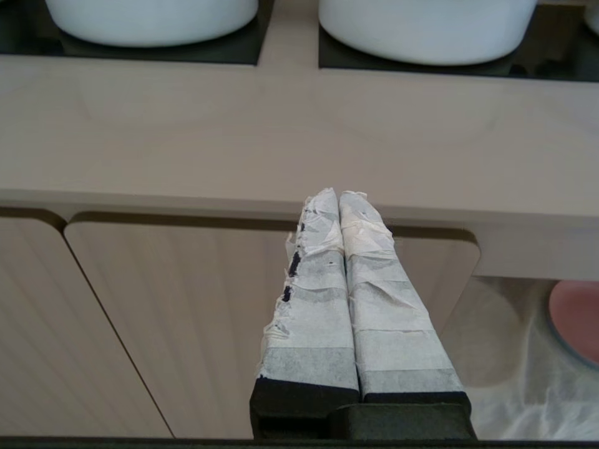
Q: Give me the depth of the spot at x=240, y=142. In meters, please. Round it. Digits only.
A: 0.38
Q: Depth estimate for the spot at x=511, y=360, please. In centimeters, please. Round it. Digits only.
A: 70
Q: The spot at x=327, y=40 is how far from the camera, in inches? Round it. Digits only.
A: 21
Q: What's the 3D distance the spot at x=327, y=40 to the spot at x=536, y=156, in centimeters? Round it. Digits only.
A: 31
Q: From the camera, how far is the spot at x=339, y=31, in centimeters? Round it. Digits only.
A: 54
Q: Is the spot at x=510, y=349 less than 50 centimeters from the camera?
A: no
